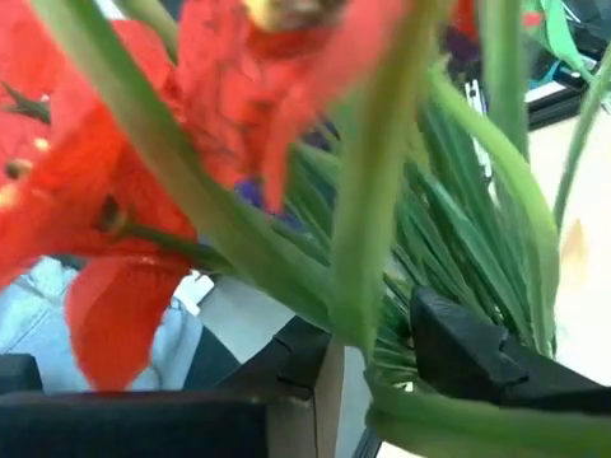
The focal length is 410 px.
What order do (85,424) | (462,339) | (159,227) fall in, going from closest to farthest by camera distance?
1. (85,424)
2. (462,339)
3. (159,227)

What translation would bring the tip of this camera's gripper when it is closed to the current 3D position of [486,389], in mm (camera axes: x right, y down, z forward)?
(7, 6, -47)

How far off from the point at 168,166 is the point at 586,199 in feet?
1.50

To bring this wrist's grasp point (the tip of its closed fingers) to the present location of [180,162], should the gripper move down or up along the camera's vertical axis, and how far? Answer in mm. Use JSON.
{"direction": "up", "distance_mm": 32}

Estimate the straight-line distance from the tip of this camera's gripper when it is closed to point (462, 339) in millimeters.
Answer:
37

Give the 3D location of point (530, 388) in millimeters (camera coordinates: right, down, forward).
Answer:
(31, 22, 54)

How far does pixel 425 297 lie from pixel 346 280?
19mm

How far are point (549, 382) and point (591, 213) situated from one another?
41.7 cm

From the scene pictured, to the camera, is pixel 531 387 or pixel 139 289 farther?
pixel 139 289

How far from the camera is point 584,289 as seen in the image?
0.32m

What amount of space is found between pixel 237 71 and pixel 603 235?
0.40 meters

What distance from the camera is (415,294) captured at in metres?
0.10

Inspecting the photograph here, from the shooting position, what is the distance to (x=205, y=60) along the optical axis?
0.08 m

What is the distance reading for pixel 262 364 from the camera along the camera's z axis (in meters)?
0.07

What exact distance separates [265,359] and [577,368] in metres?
0.29

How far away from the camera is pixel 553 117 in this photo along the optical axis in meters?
0.58

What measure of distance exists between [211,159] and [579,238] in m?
0.40

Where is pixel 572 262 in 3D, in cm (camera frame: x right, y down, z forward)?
(24.1, 3.1, 35.1)

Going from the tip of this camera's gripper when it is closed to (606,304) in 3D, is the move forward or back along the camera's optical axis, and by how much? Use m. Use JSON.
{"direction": "forward", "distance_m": 0.187}

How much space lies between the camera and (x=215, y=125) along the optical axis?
8.5 centimetres

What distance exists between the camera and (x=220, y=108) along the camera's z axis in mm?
84

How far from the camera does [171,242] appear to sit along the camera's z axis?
98 mm

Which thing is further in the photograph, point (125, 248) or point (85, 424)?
point (125, 248)

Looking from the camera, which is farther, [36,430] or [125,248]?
[125,248]

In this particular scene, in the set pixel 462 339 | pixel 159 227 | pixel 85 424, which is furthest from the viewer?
pixel 159 227

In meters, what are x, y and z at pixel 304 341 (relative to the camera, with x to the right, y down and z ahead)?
(0.000, 0.020, 0.073)

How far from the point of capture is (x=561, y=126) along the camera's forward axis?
56.2 cm
